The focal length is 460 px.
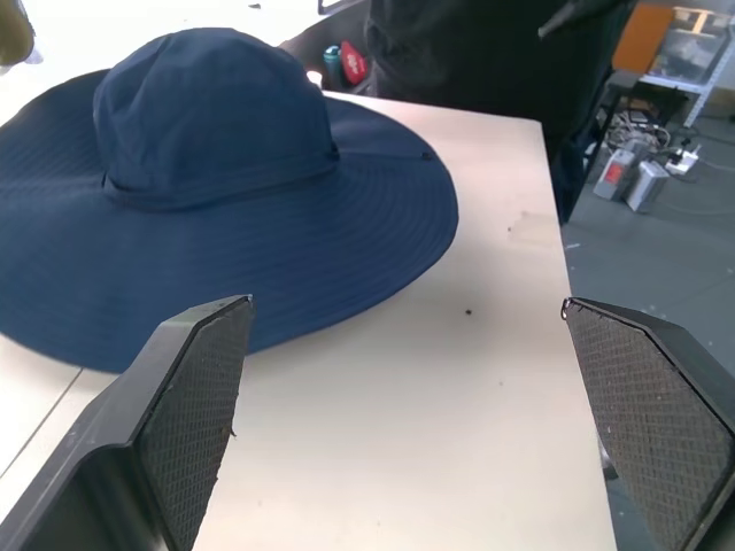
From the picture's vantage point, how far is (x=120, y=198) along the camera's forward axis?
26.8 centimetres

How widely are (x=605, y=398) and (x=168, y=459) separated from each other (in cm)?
7.7

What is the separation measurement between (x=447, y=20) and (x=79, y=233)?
2.132 feet

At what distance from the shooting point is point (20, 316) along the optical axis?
0.756ft

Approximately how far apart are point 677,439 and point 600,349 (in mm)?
21

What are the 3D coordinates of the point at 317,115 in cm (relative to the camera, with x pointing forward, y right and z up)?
(29.9, -3.3, 10.7)

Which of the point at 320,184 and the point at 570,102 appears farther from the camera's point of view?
the point at 570,102

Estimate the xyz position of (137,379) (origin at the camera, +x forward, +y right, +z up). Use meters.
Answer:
(0.066, -0.034, -0.015)

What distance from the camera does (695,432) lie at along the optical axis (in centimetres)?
6.4

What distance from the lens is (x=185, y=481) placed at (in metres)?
0.07

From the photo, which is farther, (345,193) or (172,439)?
(345,193)

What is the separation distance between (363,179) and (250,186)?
0.09 m

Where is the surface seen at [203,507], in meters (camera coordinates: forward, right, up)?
(0.073, -0.027, -0.037)

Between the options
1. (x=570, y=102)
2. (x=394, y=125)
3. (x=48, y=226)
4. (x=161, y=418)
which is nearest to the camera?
(x=161, y=418)

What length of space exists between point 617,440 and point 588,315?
0.076 feet

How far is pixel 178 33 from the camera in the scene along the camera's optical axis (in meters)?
0.28

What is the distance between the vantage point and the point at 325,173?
308mm

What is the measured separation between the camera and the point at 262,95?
279 millimetres

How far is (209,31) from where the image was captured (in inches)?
11.13

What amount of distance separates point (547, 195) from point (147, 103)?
43.9 cm

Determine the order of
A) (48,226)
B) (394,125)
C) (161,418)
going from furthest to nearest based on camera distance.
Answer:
(394,125), (48,226), (161,418)

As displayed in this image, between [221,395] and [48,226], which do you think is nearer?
[221,395]

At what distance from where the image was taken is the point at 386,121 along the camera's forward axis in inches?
17.11
